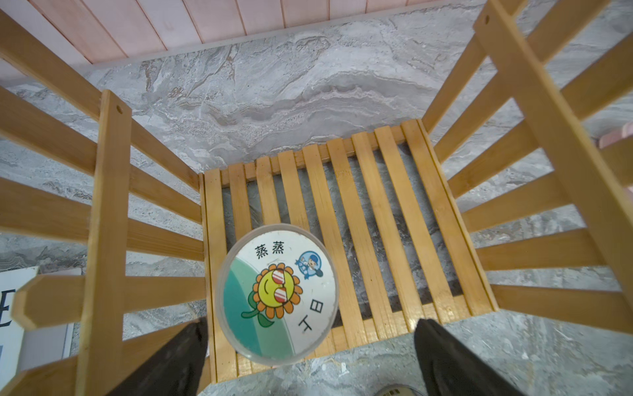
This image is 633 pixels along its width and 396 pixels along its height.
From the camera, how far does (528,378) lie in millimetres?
212

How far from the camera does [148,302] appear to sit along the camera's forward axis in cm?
15.6

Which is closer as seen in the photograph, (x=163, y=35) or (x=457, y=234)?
(x=457, y=234)

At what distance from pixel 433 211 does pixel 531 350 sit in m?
0.156

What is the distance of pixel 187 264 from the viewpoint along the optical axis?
26.0 cm

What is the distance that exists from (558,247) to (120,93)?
527 millimetres

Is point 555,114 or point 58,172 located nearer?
point 555,114

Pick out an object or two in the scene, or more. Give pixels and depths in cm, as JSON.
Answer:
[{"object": "sunflower-lid jar", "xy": [279, 295], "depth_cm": 14.4}]

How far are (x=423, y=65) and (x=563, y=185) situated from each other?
257 mm

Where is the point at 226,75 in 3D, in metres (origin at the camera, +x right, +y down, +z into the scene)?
(-0.128, -0.179, 0.335)

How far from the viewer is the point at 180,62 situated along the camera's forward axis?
348mm

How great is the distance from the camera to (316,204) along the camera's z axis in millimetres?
248

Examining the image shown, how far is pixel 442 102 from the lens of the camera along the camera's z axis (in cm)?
22.0

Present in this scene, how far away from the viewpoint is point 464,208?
0.258 m

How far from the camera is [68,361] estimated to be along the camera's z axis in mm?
105

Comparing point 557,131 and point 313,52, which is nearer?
point 557,131

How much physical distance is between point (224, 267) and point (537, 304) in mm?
235

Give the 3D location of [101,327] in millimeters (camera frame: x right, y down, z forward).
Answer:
(-111, 62, 117)
